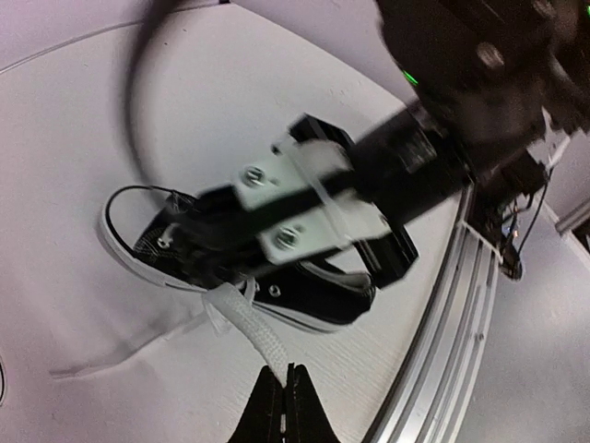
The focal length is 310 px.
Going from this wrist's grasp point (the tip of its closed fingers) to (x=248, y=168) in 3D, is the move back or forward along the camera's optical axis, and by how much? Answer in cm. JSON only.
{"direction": "forward", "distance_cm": 2.1}

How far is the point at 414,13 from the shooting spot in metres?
0.07

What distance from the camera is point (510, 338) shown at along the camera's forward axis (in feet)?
1.08

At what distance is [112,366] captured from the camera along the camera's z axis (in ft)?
0.67

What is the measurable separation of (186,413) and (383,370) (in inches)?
7.35

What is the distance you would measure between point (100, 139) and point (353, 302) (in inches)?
13.12

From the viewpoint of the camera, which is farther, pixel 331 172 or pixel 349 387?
pixel 349 387

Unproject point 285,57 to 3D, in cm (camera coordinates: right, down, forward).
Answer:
(-0.3, -31.5, 57.3)

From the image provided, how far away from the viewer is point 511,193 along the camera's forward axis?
17.00 inches

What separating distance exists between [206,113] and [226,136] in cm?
5.0

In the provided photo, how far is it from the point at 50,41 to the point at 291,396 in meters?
0.67

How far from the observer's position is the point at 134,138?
1.120ft

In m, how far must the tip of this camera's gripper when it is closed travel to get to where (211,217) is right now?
0.06

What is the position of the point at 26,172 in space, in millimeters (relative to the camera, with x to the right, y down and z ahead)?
(-294, -49, 268)

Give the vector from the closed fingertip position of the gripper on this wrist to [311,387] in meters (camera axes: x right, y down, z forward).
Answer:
(0.006, -0.005, -0.017)

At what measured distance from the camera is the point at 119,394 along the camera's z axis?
195 millimetres

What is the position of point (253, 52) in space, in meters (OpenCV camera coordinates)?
(-0.064, -0.317, 0.551)

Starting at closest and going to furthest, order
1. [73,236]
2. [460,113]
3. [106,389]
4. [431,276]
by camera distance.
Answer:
[460,113]
[106,389]
[73,236]
[431,276]

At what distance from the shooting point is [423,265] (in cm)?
37.0

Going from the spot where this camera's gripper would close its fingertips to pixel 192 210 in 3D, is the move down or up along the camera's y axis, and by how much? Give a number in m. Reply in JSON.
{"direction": "up", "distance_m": 0.053}

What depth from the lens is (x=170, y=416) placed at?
0.20 meters

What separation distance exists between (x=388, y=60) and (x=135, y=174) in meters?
0.57

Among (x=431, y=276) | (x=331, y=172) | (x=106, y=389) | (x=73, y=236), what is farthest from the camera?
(x=431, y=276)

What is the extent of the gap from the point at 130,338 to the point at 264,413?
209 mm

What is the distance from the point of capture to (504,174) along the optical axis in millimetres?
427

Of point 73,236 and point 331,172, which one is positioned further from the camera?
point 73,236

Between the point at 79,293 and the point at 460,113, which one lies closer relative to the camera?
the point at 460,113
